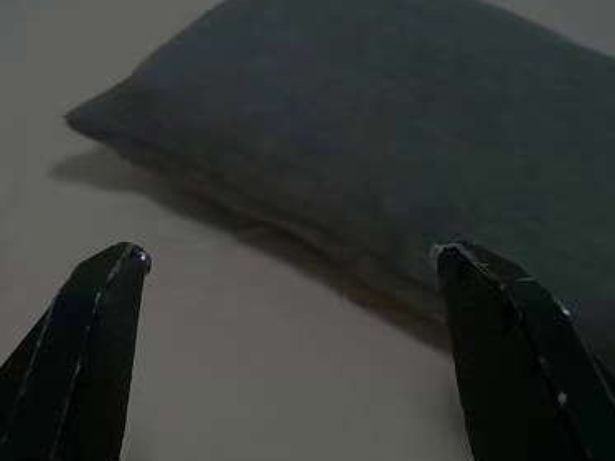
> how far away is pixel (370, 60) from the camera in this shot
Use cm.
38.0 cm.
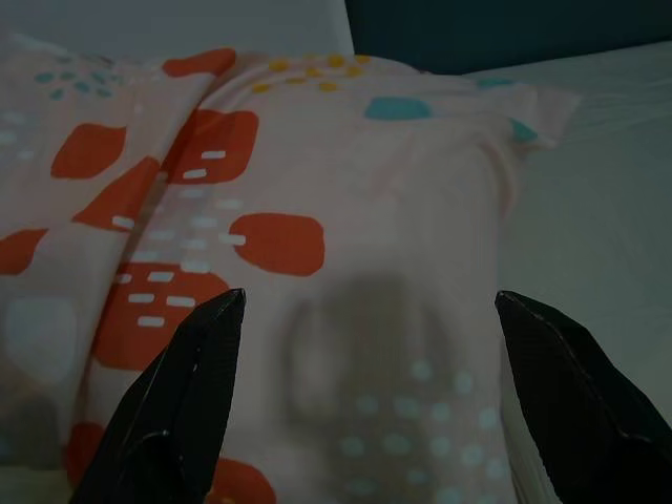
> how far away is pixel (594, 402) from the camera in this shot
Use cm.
7.2 cm.
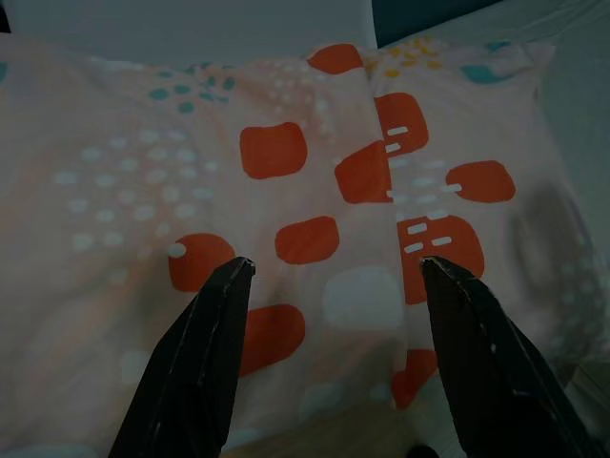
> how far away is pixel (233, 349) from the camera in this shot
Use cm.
9.1 cm.
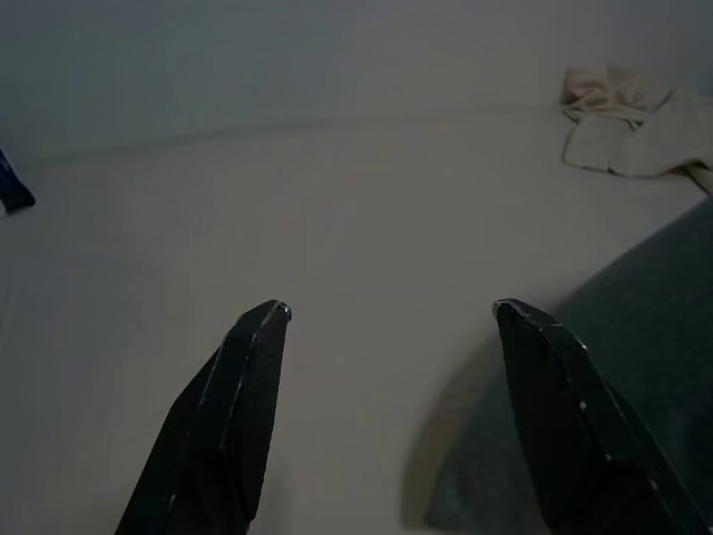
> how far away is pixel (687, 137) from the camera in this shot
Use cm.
83.0 cm.
